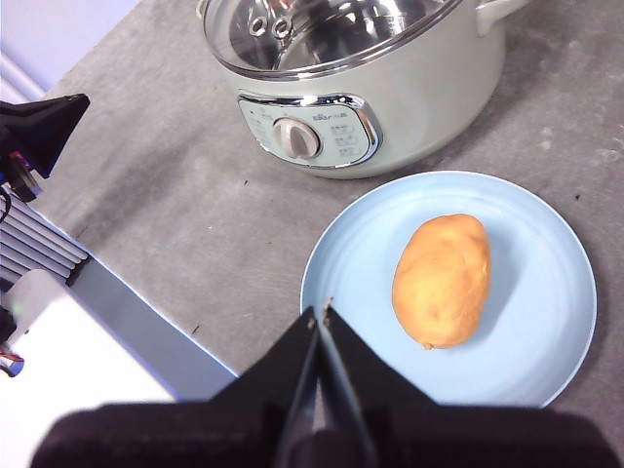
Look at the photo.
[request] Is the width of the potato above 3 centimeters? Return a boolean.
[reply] true
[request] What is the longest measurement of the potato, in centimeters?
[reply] roughly 8.8 centimeters
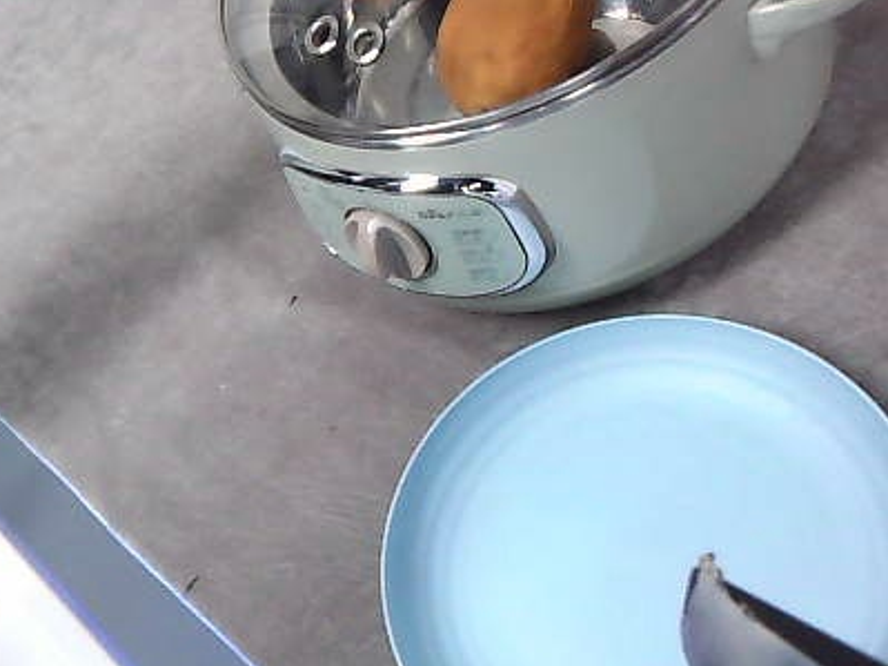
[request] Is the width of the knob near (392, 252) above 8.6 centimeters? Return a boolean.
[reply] false
